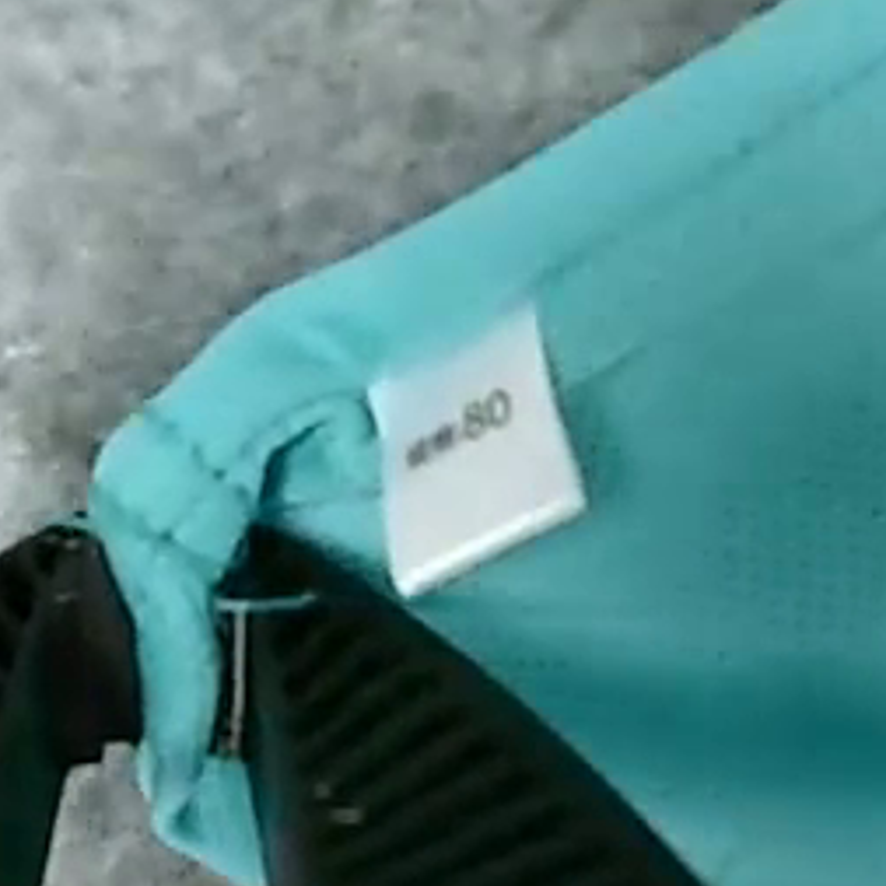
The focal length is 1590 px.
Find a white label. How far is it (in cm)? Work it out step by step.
Pixel: (478, 443)
Edge pixels: (439, 354), (493, 554)
Size in pixels = √((493 − 439)² + (554 − 354)²) = 207 px
Physical size ≈ 1.4 cm
Distance = focal length × physical size ÷ size in pixels = 1590 × 1.4 ÷ 207 = 10.8 cm
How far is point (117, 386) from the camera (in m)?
0.11
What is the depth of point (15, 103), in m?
0.10
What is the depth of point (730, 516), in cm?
12.0
